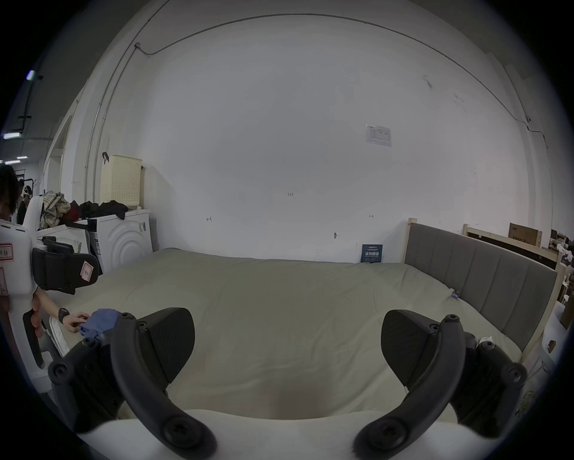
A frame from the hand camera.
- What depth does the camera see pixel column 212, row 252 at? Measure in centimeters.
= 130.0
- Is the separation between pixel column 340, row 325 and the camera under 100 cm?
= Yes.
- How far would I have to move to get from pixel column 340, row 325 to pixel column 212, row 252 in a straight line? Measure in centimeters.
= 113.1
